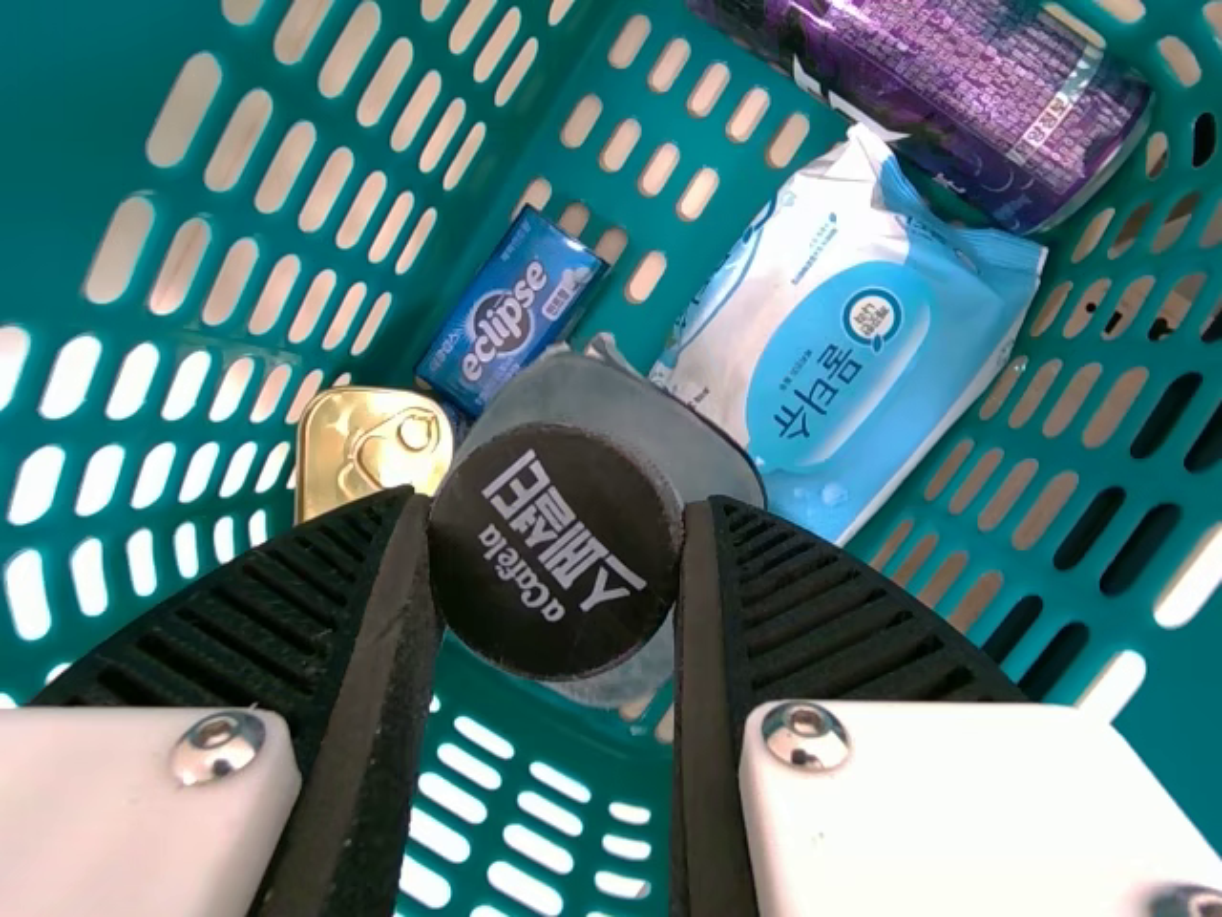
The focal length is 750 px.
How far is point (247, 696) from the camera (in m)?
0.08
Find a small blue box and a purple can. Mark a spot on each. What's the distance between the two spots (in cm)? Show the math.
Small blue box: pixel (512, 312), depth ≈ 27.3 cm
Purple can: pixel (955, 86), depth ≈ 22.9 cm
Offset across the image ≈ 15.6 cm
Depth offset = 27.3 - 22.9 = 4.4 cm
Distance = √(offset across the image² + depth offset²) = √(15.6² + 4.4²) = 16.2 cm
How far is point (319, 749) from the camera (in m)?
0.07
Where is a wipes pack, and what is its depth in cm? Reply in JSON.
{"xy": [860, 335], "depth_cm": 25.1}
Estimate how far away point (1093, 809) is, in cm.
6.0
